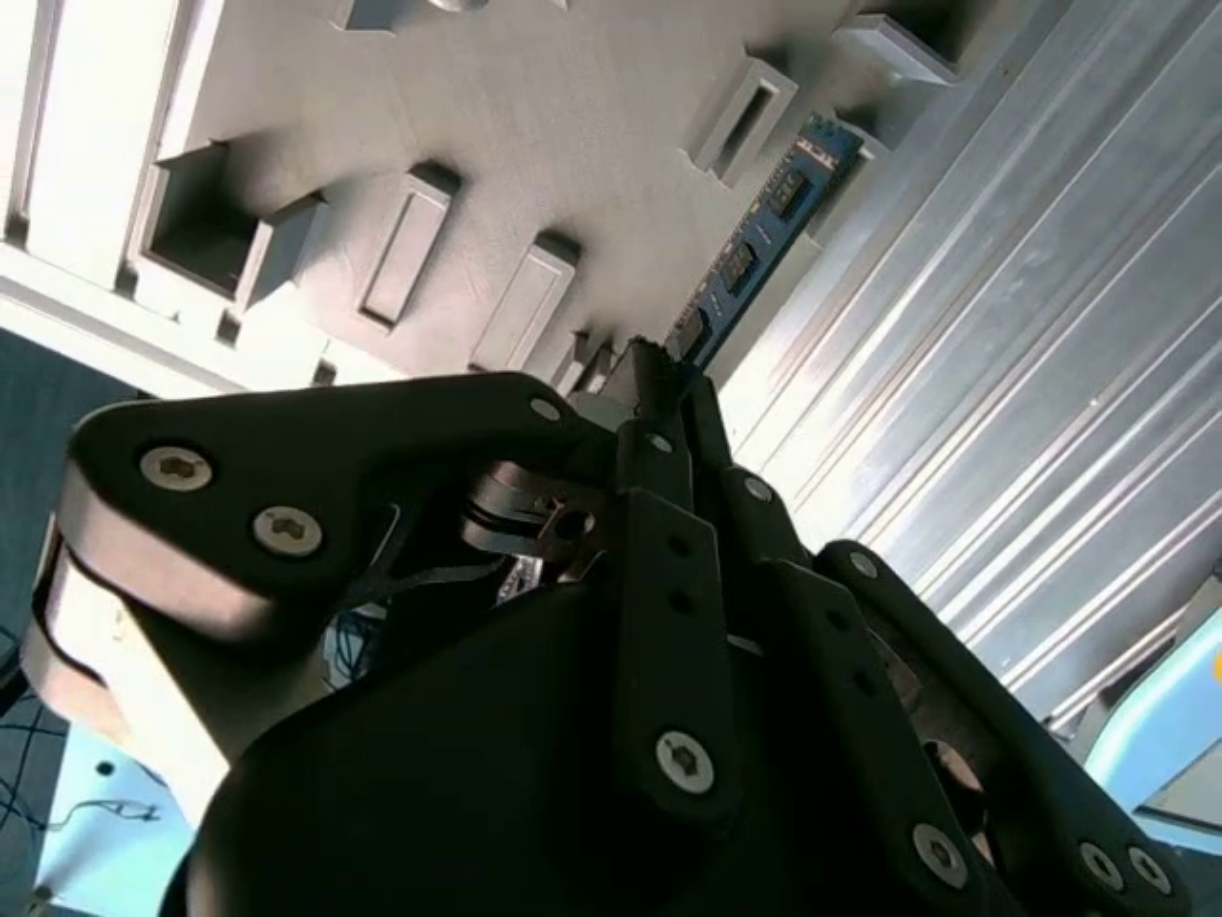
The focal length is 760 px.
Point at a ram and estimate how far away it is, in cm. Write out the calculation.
Pixel: (753, 237)
Opposite edges: (688, 357), (843, 124)
Size in pixels = √((843 - 688)² + (357 - 124)²) = 280 px
Physical size ≈ 5.4 cm
Depth = focal length · physical size / size in pixels = 760 · 5.4 / 280 = 14.7 cm
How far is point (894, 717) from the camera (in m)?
0.084
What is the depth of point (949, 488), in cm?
32.2
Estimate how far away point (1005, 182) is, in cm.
25.9
